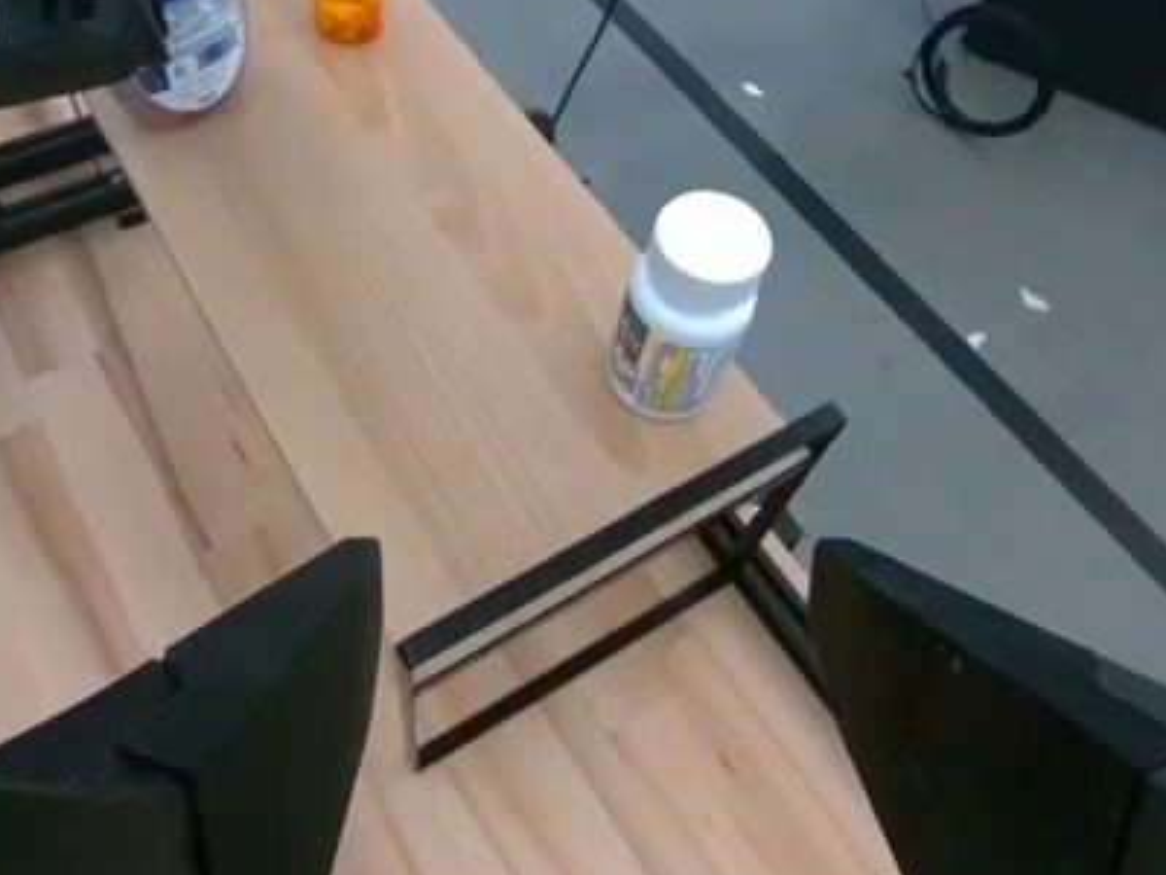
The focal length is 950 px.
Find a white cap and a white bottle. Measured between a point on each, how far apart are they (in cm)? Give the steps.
White cap: at (709, 249), depth ≈ 34.4 cm
White bottle: at (689, 304), depth ≈ 35.1 cm
Gap across the image ≈ 2.0 cm
Depth gap = 35.1 - 34.4 = 0.7 cm
Distance = √(gap across the image² + depth gap²) = √(2.0² + 0.7²) = 2.1 cm
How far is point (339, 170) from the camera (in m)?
0.475
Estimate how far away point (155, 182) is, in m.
0.461
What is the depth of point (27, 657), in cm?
48.2
